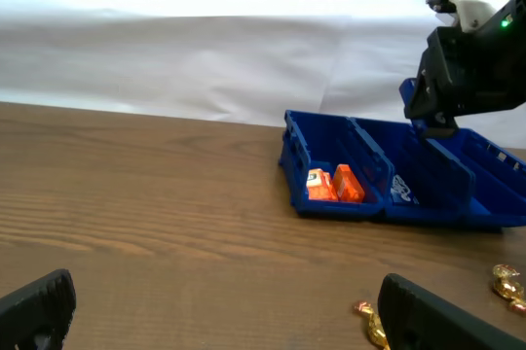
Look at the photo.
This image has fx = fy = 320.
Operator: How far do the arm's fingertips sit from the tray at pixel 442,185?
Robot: Distance is 414 millimeters.
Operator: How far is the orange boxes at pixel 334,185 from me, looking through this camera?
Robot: The camera is 422 millimeters from the orange boxes at pixel 334,185.
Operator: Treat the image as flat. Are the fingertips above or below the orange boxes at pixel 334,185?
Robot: In the image, the fingertips are below the orange boxes at pixel 334,185.
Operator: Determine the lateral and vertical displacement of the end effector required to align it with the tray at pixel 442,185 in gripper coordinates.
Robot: In the gripper's frame, pointing the fingers straight at the tray at pixel 442,185 calls for a shift of 264 millimeters right and 115 millimeters down.
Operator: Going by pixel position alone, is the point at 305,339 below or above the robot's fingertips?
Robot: In the shot, the point at 305,339 is below the robot's fingertips.
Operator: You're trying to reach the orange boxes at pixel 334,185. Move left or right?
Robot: Right, judging by the image.
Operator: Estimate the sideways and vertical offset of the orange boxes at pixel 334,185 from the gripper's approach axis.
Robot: To center the orange boxes at pixel 334,185 on the tool axis, the gripper moves 133 millimeters right and 126 millimeters down.
